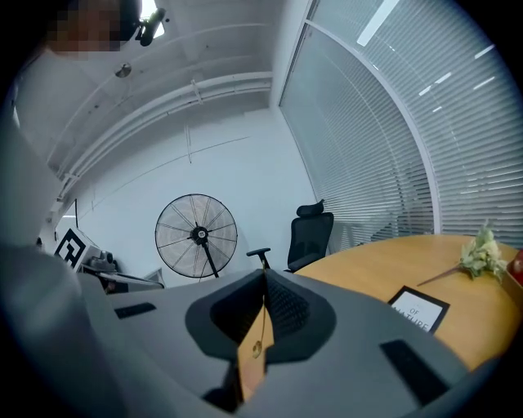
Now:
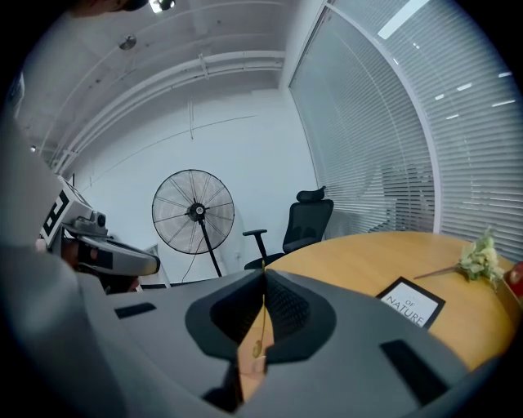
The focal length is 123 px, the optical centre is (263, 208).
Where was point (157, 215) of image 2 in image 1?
[160, 240]
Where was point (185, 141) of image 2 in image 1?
[184, 166]
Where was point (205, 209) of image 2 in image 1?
[207, 232]
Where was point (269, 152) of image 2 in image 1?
[265, 171]
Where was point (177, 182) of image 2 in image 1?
[178, 207]
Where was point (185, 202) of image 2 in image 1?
[187, 226]
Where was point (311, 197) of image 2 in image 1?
[311, 212]
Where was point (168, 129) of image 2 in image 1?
[167, 154]
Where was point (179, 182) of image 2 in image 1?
[180, 207]
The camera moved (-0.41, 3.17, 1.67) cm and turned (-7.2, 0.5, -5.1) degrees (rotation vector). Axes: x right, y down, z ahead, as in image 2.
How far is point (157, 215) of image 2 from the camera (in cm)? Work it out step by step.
Same point in image 1: (160, 240)
Lens distortion: too large to triangulate
Depth by eye ≈ 85.5 cm
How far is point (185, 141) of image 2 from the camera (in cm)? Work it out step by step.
Same point in image 1: (184, 166)
Lens distortion: too large to triangulate
Depth by eye ≈ 132.1 cm
